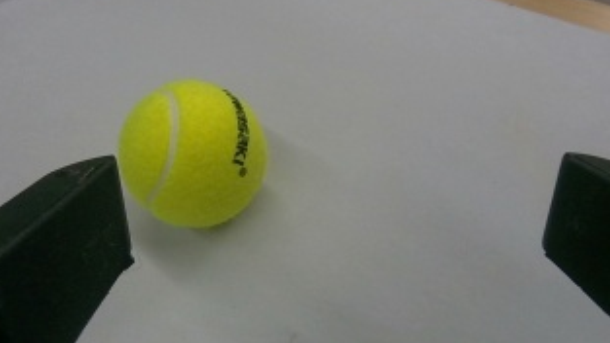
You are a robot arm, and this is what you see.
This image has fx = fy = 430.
the tennis ball real width (cm) = 6
